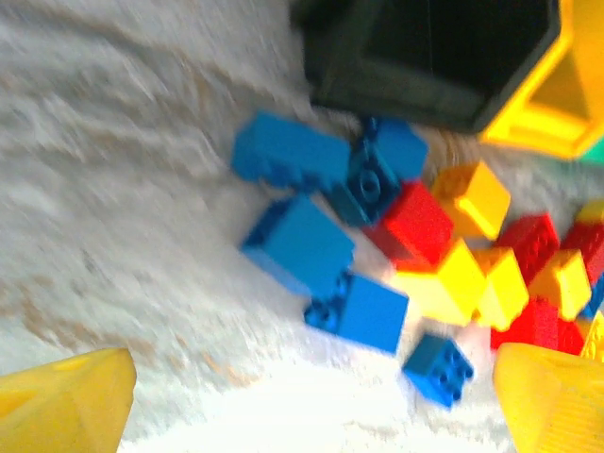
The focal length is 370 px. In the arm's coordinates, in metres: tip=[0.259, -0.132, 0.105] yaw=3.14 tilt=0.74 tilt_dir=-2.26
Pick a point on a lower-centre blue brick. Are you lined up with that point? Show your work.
Lower-centre blue brick: at (296, 244)
Going straight down, the gripper lands at: (211, 319)
Gap right in the picture ≈ 0.028 m
Gap up in the picture ≈ 0.034 m
Picture right, in the arm's axes = (cos(yaw), sin(yaw)) = (cos(3.14), sin(3.14)) = (-1.000, 0.002)
Picture up, in the arm's axes = (-sin(yaw), cos(yaw)) = (-0.002, -1.000)
Move = gap right × picture right + gap up × picture up = 0.028 × (-1.000, 0.002) + 0.034 × (-0.002, -1.000) = (-0.028, -0.034) m
Target = tip + move = (0.259, -0.132) + (-0.028, -0.034) = (0.231, -0.166) m
Length of the move = √((-0.028)² + (-0.034)²) = 0.044 m
Lined up (within 0.02 m)? 0.044 ≥ 0.02, so no
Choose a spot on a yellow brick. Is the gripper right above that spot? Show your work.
Yellow brick: at (470, 193)
Going straight down, the gripper lands at: (211, 319)
Gap right in the picture ≈ 0.146 m
Gap up in the picture ≈ 0.068 m
Picture right, in the arm's axes = (cos(yaw), sin(yaw)) = (cos(3.14), sin(3.14)) = (-1.000, 0.002)
Picture up, in the arm's axes = (-sin(yaw), cos(yaw)) = (-0.002, -1.000)
Move = gap right × picture right + gap up × picture up = 0.146 × (-1.000, 0.002) + 0.068 × (-0.002, -1.000) = (-0.146, -0.068) m
Target = tip + move = (0.259, -0.132) + (-0.146, -0.068) = (0.113, -0.200) m
Length of the move = √((-0.146)² + (-0.068)²) = 0.161 m
Lined up (within 0.02 m)? 0.161 ≥ 0.02, so no
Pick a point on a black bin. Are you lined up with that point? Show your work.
Black bin: at (441, 63)
Going straight down, the gripper lands at: (211, 319)
Gap right in the picture ≈ 0.146 m
Gap up in the picture ≈ 0.159 m
Picture right, in the arm's axes = (cos(yaw), sin(yaw)) = (cos(3.14), sin(3.14)) = (-1.000, 0.002)
Picture up, in the arm's axes = (-sin(yaw), cos(yaw)) = (-0.002, -1.000)
Move = gap right × picture right + gap up × picture up = 0.146 × (-1.000, 0.002) + 0.159 × (-0.002, -1.000) = (-0.146, -0.159) m
Target = tip + move = (0.259, -0.132) + (-0.146, -0.159) = (0.113, -0.291) m
Length of the move = √((-0.146)² + (-0.159)²) = 0.216 m
Lined up (within 0.02 m)? 0.216 ≥ 0.02, so no
